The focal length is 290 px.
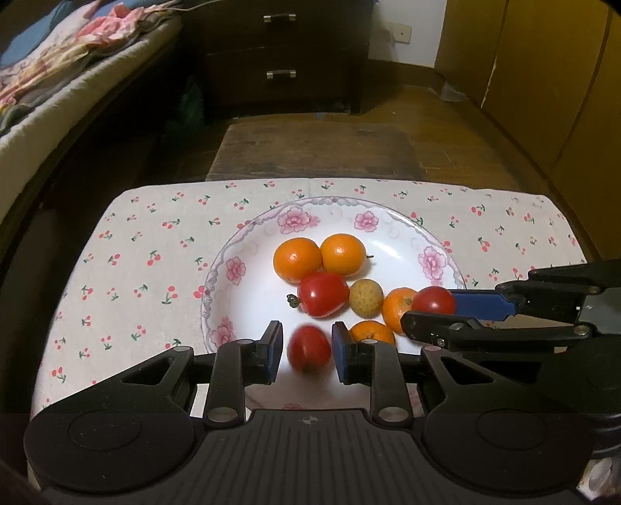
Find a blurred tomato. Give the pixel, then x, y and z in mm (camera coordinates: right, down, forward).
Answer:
(308,347), at (-1, 52, 170)

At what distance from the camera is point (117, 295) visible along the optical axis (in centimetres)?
21.5

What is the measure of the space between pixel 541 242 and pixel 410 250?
188 mm

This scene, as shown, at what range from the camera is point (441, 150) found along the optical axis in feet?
2.714

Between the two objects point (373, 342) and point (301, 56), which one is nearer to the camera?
point (373, 342)

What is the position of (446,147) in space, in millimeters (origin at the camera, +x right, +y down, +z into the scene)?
(454, -381, 842)

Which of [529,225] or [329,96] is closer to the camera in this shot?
[529,225]

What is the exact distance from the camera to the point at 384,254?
236mm

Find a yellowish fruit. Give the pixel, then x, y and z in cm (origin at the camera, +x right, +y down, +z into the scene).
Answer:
(366,297), at (3.8, 2.4, 19.5)

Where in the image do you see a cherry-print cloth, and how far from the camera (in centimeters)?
(147, 248), 24.7 centimeters

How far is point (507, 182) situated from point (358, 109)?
1.866ft

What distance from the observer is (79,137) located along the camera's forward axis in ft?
0.920

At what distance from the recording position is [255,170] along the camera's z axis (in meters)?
0.335

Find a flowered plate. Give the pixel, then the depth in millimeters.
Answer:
(233,268), 209 millimeters

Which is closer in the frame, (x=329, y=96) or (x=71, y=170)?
(x=71, y=170)

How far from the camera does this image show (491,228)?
26.7cm

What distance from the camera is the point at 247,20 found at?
61.5cm

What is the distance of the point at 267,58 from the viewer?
731 millimetres

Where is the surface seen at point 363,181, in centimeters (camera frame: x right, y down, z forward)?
(5.7, -8.5, 29.6)

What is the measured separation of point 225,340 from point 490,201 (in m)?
0.306

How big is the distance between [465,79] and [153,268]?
1.247 metres

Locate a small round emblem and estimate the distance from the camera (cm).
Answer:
(308, 420), 5.5 cm

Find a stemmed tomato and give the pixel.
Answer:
(321, 293)
